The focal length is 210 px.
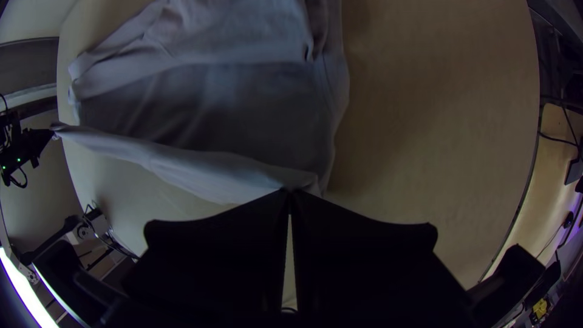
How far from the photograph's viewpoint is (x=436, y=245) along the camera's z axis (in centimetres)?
20.0

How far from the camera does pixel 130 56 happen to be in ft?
0.628

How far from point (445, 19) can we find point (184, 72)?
0.278m

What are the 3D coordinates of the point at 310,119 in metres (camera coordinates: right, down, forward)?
(0.017, -0.016, 0.180)

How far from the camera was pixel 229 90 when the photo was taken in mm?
187

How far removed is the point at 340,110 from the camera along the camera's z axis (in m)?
0.178

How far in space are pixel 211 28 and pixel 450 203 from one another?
1.049 ft

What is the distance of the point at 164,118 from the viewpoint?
8.32 inches

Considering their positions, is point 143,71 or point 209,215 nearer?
point 143,71

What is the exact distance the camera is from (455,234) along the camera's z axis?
7.50 inches

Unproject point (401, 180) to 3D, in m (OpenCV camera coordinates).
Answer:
(0.116, 0.043, 0.193)

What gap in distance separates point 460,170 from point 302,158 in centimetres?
18.0

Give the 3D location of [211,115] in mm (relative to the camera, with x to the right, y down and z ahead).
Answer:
(-79, -23, 198)

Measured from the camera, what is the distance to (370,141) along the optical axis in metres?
0.191

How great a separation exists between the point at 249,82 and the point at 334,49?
0.080 m

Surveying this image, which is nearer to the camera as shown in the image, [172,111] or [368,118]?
[368,118]

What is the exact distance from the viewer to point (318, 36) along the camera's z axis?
0.154 meters

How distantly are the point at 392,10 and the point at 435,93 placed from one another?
9.1 cm

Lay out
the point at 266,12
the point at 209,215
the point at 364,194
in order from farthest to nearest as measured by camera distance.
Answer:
the point at 209,215, the point at 364,194, the point at 266,12

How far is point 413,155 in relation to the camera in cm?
18.4

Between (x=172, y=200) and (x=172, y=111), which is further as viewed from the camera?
(x=172, y=200)

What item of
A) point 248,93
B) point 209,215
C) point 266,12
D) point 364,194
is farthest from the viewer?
point 209,215

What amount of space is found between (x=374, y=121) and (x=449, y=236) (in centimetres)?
19.7
